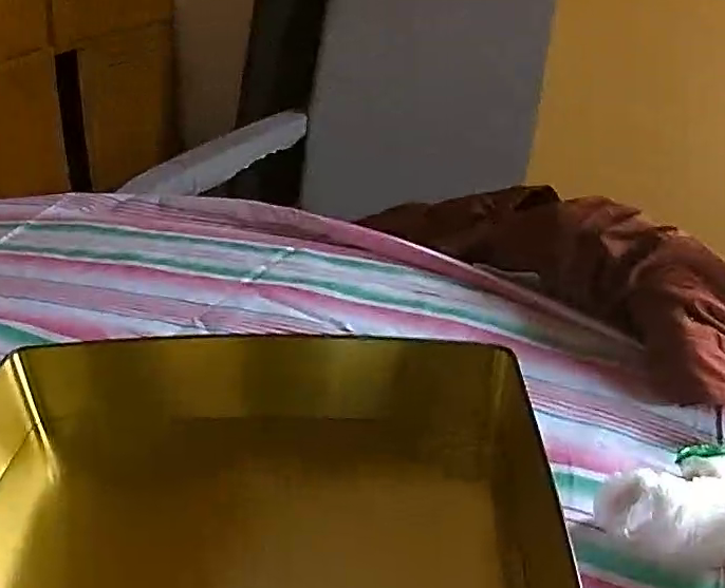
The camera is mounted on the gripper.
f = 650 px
- the gold tin tray at (552, 524) distance from viewpoint: 8.7 inches
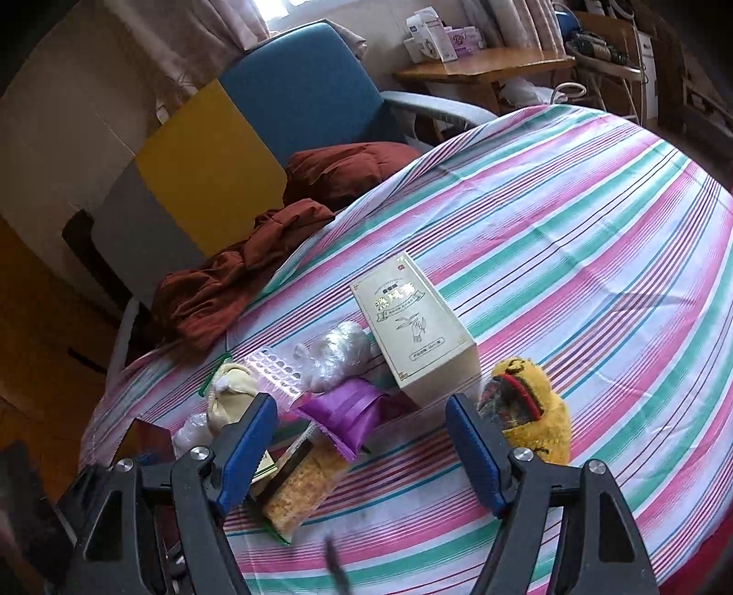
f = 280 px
- the yellow plush toy at (536, 414) distance from viewpoint: 4.6 inches
